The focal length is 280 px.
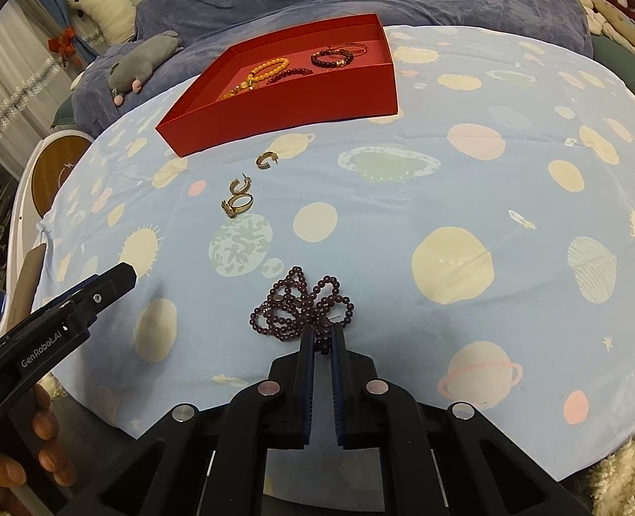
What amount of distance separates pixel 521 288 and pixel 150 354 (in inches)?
9.41

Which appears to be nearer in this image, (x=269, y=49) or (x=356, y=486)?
(x=356, y=486)

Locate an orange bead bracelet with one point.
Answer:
(268, 68)

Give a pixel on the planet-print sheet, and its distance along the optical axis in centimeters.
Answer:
(411, 198), 16.5 centimeters

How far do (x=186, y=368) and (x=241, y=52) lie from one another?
456mm

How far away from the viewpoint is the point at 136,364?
162mm

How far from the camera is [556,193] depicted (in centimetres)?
13.6

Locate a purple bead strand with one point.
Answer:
(304, 308)

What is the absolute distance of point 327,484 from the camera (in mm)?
102

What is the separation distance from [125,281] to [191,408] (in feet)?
0.401

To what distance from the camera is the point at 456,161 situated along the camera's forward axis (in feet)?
0.559

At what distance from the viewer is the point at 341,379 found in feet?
0.275

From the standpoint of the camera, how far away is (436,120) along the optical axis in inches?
7.70

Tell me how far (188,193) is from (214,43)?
3.371ft

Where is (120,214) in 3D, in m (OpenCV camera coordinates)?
(-0.231, -0.052, 0.263)

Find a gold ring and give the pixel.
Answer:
(238, 205)

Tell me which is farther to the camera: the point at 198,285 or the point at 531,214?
the point at 198,285

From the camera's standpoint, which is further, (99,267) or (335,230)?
(99,267)

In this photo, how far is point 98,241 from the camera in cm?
25.7

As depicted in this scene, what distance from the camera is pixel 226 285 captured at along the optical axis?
0.172m

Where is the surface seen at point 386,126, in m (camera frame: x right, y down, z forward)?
(0.056, -0.109, 0.206)
